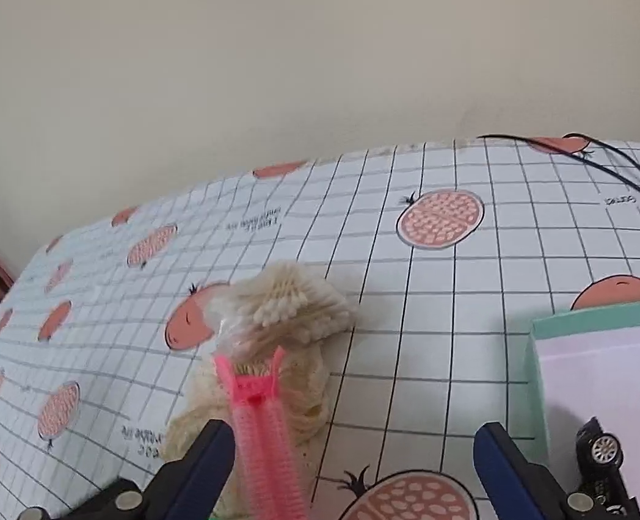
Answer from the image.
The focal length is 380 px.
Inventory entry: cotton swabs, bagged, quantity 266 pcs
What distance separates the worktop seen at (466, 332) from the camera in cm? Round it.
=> around 19 cm
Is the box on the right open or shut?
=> Open
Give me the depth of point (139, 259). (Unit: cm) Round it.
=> around 39 cm
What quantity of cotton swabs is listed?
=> The entry lists 266 pcs of cotton swabs.
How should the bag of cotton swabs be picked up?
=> Gently, without crushing the swabs
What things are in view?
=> Bagged cotton swabs, pink bristly object, cream bundle, open box, toy car, black cables, patterned tablecloth, gripper fingers
